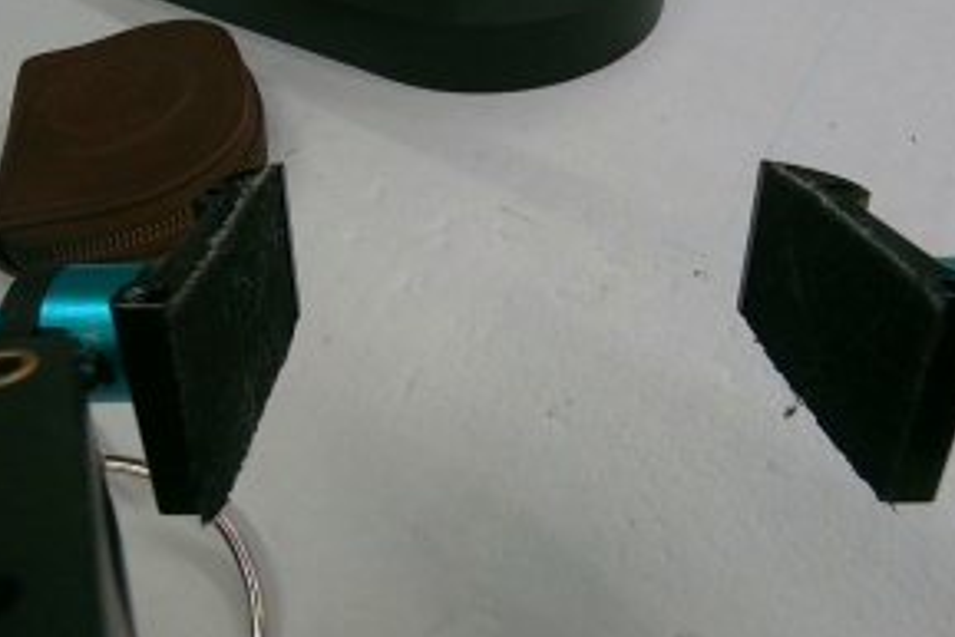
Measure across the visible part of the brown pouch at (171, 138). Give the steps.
Actual size ≈ 8.4 cm
Opposite edges: (3, 155), (263, 130)
Size in the image = sqrt((263 - 3)^2 + (155 - 130)^2) = 261 px
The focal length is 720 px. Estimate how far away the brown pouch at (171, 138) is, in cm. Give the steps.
Distance = focal length * actual size / size in the image = 720 * 8.4 / 261 = 23.2 cm
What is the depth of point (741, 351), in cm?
18.9
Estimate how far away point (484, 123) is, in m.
0.264
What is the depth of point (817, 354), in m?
0.091
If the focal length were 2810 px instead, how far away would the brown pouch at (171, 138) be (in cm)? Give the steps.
Distance = focal length * actual size / size in the image = 2810 * 8.4 / 261 = 90.4 cm
